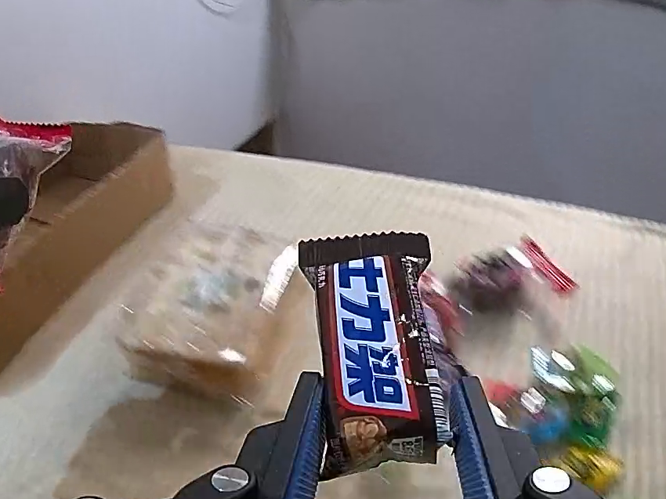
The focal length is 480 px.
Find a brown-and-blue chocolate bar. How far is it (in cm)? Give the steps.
Pixel: (382, 393)
Endpoints: (323, 359), (433, 348)
Size in the image = sqrt((433 - 323)^2 + (359 - 348)^2) = 111 px
Physical size ≈ 2.7 cm
Distance from the camera = focal length * physical size / size in the image = 480 * 2.7 / 111 = 11.7 cm
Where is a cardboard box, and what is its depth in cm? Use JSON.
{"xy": [113, 181], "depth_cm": 30.3}
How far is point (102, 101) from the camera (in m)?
0.460
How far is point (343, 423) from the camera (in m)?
0.102
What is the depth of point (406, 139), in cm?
85.0
